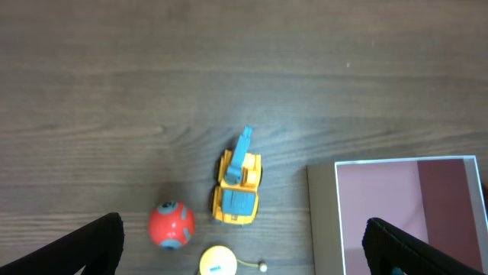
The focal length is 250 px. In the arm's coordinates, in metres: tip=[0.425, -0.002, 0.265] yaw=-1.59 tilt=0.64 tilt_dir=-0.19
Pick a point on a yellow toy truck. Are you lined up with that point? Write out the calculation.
Yellow toy truck: at (234, 198)
Where the gripper would land if lowered straight down: (222, 195)
Offset right in the image ≈ 0.013 m
Offset up in the image ≈ -0.003 m
Image right, in the arm's axes = (cos(yaw), sin(yaw)) = (cos(-1.59), sin(-1.59)) = (-0.019, -1.000)
Image up, in the arm's axes = (-sin(yaw), cos(yaw)) = (1.000, -0.019)
Move = offset right × image right + offset up × image up = 0.013 × (-0.019, -1.000) + (-0.003) × (1.000, -0.019) = (-0.003, -0.013) m
New position = tip + move = (0.425, -0.002) + (-0.003, -0.013) = (0.422, -0.015) m
Length of the move = √((-0.003)² + (-0.013)²) = 0.013 m
Lined up (within 0.02 m)? 0.013 < 0.02, so yes
